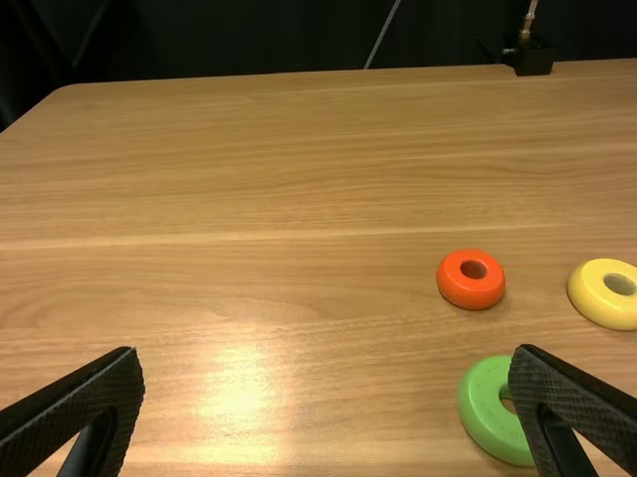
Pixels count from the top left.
The spot at pixel 301,206 has a depth from the camera of 0.340 m.
Out of the spot at pixel 250,358 and the spot at pixel 263,84, closest to the camera is the spot at pixel 250,358.
From the lens, the spot at pixel 491,273 is about 0.249 m away.
By my estimate, the spot at pixel 591,329 is 0.237 m from the camera.
